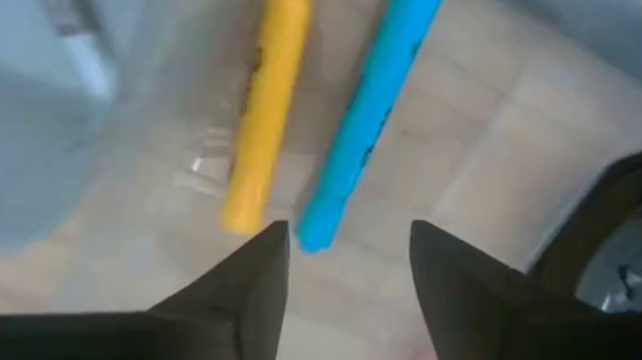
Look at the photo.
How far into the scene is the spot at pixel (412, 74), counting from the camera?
163mm
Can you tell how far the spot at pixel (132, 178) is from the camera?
168mm
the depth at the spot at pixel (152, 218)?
176mm
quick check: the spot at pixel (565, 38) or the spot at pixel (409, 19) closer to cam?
the spot at pixel (409, 19)
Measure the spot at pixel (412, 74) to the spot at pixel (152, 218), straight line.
136mm
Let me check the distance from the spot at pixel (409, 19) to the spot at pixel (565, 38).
79mm
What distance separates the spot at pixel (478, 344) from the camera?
71mm
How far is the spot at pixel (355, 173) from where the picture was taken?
155mm
